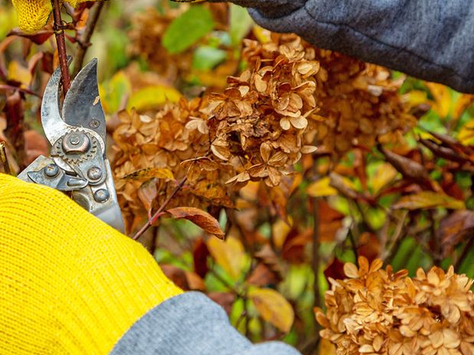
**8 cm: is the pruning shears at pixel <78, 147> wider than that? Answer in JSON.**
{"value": false}

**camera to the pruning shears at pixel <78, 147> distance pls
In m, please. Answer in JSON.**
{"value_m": 0.667}

